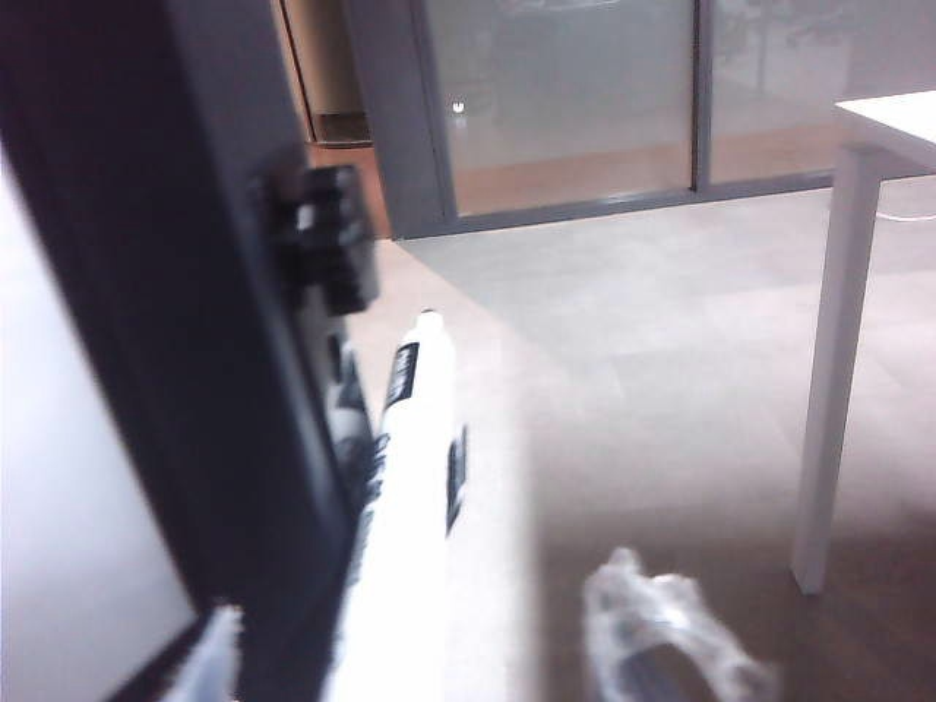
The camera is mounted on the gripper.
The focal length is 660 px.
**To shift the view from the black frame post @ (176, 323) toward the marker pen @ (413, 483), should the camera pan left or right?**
right

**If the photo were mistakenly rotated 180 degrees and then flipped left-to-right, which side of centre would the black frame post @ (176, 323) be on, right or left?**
left

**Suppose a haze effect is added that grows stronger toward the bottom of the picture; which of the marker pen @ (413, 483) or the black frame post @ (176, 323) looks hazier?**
the marker pen

